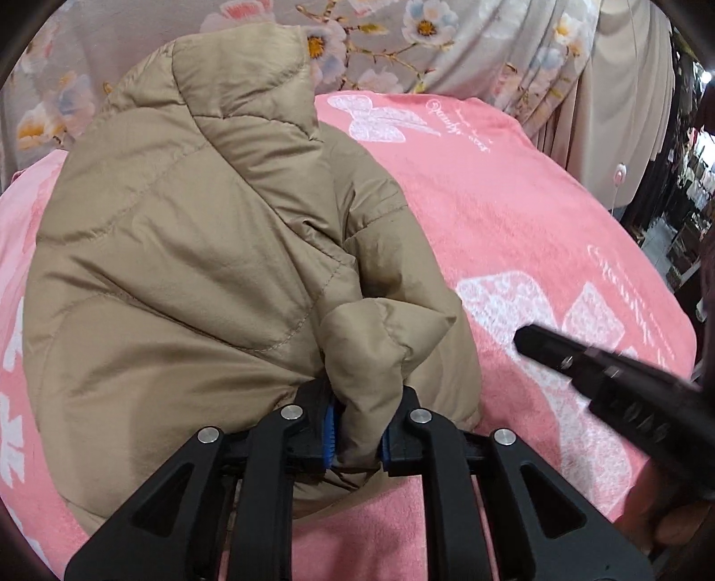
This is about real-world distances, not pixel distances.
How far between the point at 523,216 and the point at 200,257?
1.147 feet

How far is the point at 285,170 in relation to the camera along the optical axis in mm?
114

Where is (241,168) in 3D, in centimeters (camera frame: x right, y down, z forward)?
(-5.5, -5.8, 11.2)

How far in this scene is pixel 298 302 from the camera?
109 mm

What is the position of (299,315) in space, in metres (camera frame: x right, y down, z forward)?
(-0.023, 0.010, 0.109)

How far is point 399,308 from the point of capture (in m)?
0.093

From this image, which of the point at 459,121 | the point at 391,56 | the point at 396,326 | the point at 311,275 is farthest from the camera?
the point at 459,121

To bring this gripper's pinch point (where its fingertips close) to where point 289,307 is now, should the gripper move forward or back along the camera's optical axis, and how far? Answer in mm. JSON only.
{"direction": "back", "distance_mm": 22}

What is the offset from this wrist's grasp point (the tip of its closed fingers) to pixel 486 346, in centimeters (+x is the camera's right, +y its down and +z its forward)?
(9.0, 0.3, 4.3)

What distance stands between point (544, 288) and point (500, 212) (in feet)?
0.396

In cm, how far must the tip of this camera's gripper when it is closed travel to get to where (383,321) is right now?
5.0

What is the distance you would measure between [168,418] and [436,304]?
116mm

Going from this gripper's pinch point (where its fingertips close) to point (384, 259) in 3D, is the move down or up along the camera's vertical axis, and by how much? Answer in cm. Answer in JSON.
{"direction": "up", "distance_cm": 4.7}

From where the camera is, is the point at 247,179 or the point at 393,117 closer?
the point at 247,179

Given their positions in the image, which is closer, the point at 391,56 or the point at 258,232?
the point at 258,232

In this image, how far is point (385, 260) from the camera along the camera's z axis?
11.0 cm

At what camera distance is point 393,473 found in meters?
0.064

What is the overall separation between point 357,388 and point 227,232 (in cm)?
8.1

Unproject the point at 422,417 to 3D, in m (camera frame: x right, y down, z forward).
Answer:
(0.019, 0.037, 0.073)

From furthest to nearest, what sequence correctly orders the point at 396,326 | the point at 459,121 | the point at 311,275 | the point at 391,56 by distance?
1. the point at 459,121
2. the point at 391,56
3. the point at 311,275
4. the point at 396,326

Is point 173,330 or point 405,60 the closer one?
point 173,330

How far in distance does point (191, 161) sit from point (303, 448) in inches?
5.28

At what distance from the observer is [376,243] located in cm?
11.3

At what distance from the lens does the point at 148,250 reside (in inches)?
3.67

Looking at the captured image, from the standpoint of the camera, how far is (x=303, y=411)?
0.074 m

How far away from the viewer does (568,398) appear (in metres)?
0.149

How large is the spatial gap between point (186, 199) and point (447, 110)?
0.751 metres
